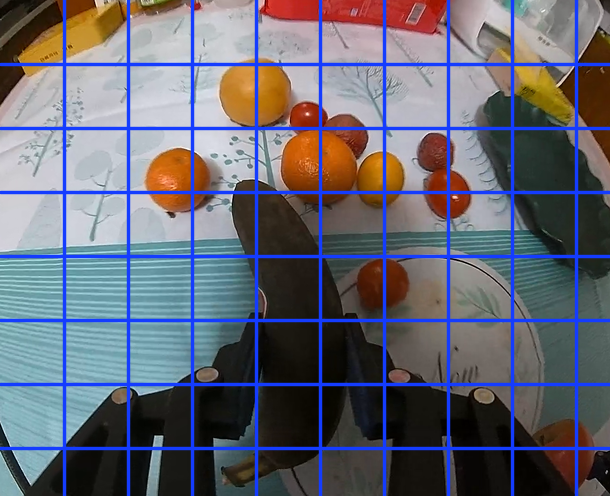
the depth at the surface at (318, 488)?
0.115 m
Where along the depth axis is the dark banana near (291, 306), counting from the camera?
0.104 m
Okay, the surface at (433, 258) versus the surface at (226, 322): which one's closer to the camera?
The surface at (226, 322)
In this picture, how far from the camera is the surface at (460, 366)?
0.150 m
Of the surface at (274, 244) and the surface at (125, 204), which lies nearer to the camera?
The surface at (274, 244)
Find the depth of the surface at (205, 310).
0.149 m
